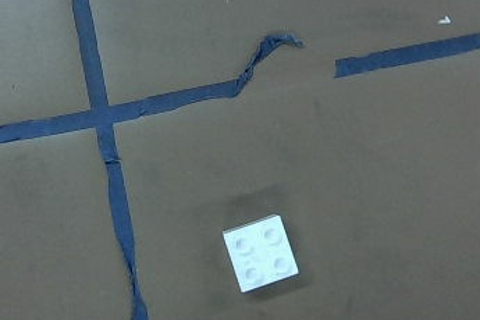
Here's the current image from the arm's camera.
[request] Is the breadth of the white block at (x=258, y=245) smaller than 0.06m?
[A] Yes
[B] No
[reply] A
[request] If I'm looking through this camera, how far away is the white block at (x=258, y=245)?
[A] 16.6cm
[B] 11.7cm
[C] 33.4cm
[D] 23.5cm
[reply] C
